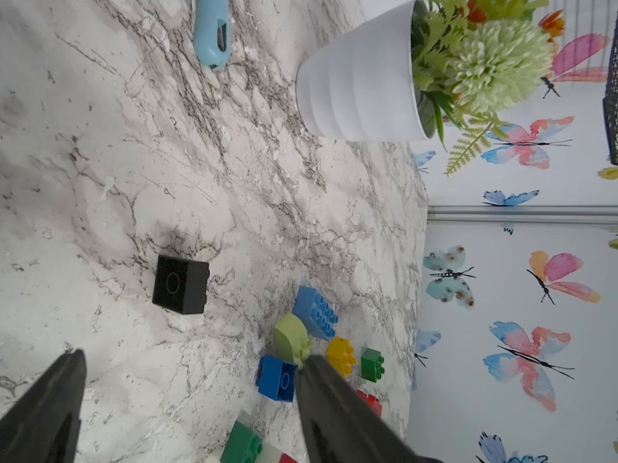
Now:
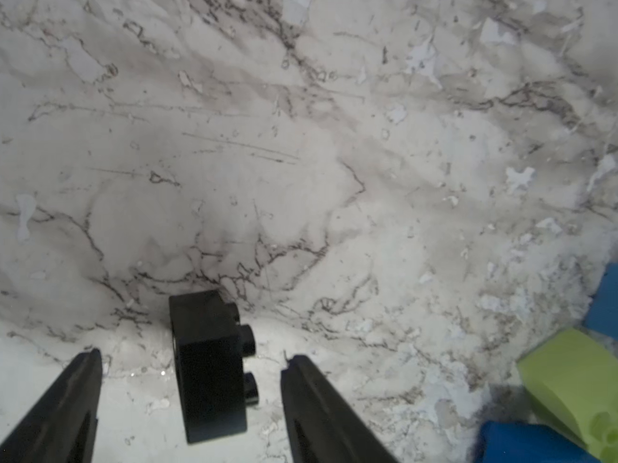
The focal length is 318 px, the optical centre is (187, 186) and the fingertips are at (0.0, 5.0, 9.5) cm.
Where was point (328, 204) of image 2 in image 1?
[223, 229]
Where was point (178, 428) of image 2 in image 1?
[146, 338]
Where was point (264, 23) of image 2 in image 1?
[215, 141]
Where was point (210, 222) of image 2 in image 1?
[182, 221]
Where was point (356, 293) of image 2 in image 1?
[227, 276]
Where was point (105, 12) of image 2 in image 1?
[164, 108]
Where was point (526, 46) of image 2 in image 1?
[284, 188]
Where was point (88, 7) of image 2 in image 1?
[159, 103]
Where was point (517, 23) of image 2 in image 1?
[283, 178]
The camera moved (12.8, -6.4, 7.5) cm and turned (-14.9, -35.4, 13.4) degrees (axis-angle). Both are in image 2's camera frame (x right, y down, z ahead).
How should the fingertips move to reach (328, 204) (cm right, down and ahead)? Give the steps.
Match in image 1: (223, 229)
Lens distortion: small
With the camera's turn undone = (223, 229) rotated by (14.9, 35.4, -13.4) degrees = (474, 102)
Shift in x = 474 - 328 = 146 px
Pixels from centre = 474 - 187 = 287 px
Depth = (focal length * move right - pixels from centre * move ahead) / shift = (318 * 12.8 - 287 * 7.5) / 146 = (4070.4 - 2152.5) / 146 = 1917.9 / 146 = 13.1 cm
Right of the camera = (x - centre x) * depth / focal length = (328 - 187) * 13.1 / 318 = 5.8 cm
Down from the camera = (y - centre y) * depth / focal length = (204 - 186) * 13.1 / 318 = 0.7 cm
Offset = (right, down, depth) - fingertips = (5.8, 0.7, 13.1) - (0.0, 5.0, 9.5) = (5.8, -4.3, 3.6) cm
Between the fingers? no
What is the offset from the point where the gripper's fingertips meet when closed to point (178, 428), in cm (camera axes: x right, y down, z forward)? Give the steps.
Match in image 1: (146, 338)
Lens distortion: small
With the camera's turn undone = (146, 338) rotated by (14.9, 35.4, -13.4) degrees = (381, 240)
Shift in x = 381 - 178 = 203 px
Pixels from centre = 381 - 187 = 194 px
Depth = (focal length * move right - pixels from centre * move ahead) / shift = (318 * 12.8 - 194 * 7.5) / 203 = (4070.4 - 1455) / 203 = 2615.4 / 203 = 12.9 cm
Right of the camera ≈ -0.4 cm
Down from the camera ≈ 9.2 cm
Offset = (right, down, depth) - fingertips = (-0.4, 9.2, 12.9) - (0.0, 5.0, 9.5) = (-0.4, 4.2, 3.4) cm
Between the fingers? no
